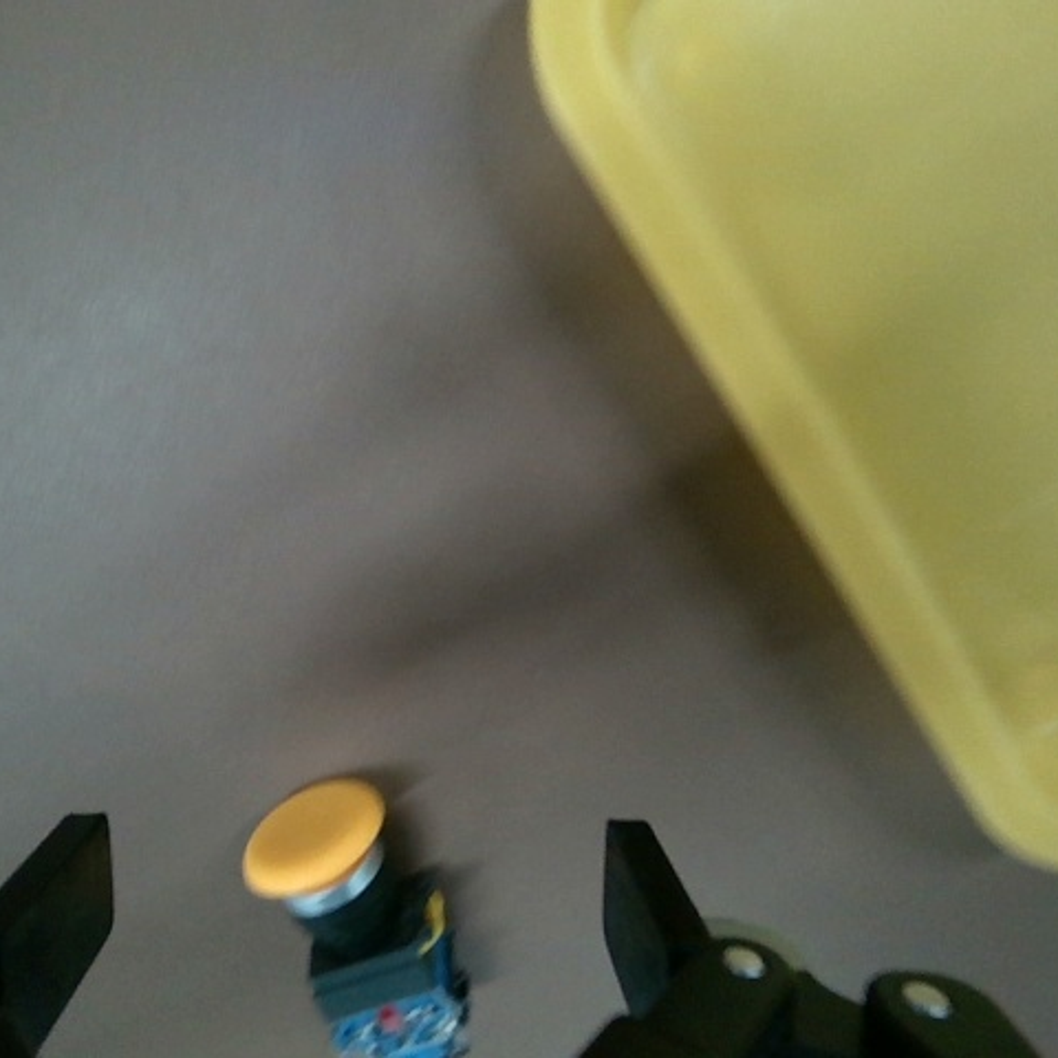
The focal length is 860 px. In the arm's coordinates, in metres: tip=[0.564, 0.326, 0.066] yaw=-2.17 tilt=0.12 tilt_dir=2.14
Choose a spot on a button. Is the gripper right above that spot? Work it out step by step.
Button: pixel (342, 873)
Going straight down, the gripper lands at: (394, 691)
Offset right in the picture ≈ -0.013 m
Offset up in the picture ≈ -0.038 m
Picture right, in the arm's axes = (cos(yaw), sin(yaw)) = (cos(-2.17), sin(-2.17)) = (-0.564, -0.826)
Picture up, in the arm's axes = (-sin(yaw), cos(yaw)) = (0.826, -0.564)
Move = offset right * picture right + offset up * picture up = -0.013 * (-0.564, -0.826) + (-0.038) * (0.826, -0.564) = (-0.024, 0.032) m
Goal = tip + move = (0.564, 0.326) + (-0.024, 0.032) = (0.540, 0.358) m
Length of the move = sqrt((-0.024)^2 + 0.032^2) = 0.040 m
Lined up (within 0.02 m)? 0.040 >= 0.02, so no
